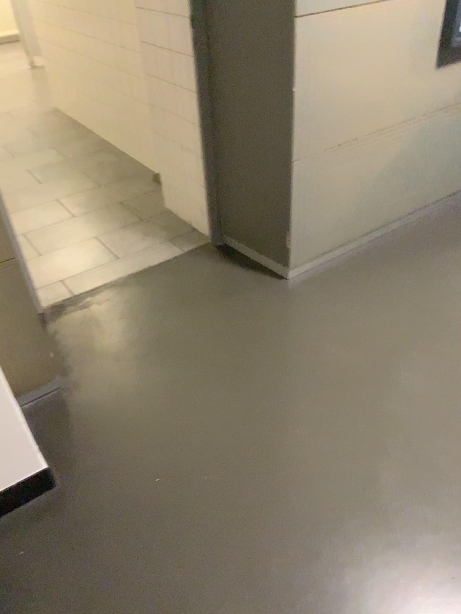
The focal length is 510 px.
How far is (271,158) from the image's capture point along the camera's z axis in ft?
6.88

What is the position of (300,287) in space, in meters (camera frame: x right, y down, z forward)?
(0.32, -0.06, 2.34)

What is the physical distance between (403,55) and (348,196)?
0.61m

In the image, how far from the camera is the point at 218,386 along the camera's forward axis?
1871 mm

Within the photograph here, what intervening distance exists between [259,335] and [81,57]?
9.42ft

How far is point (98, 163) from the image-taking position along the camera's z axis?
145 inches

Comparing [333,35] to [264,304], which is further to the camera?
[264,304]

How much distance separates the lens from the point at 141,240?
2748 mm

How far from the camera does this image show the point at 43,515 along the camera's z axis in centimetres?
151

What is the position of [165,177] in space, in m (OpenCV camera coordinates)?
(-0.36, -0.70, 2.91)

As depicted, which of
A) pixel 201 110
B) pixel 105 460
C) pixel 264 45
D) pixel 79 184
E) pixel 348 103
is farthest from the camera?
pixel 79 184

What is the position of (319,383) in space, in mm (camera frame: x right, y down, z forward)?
(327, 303, 1857)

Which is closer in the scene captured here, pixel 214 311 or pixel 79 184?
pixel 214 311

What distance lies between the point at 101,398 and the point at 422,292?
143 cm

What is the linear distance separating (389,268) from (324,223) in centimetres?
39

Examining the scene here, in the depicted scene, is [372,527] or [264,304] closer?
[372,527]

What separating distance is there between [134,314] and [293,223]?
31.4 inches

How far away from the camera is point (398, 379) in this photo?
1.86m

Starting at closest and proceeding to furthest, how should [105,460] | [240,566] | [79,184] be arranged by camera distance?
[240,566] < [105,460] < [79,184]

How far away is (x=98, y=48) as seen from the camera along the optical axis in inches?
137

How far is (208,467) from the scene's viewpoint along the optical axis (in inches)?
63.0

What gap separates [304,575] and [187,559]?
0.31 metres

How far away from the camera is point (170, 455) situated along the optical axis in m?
1.64
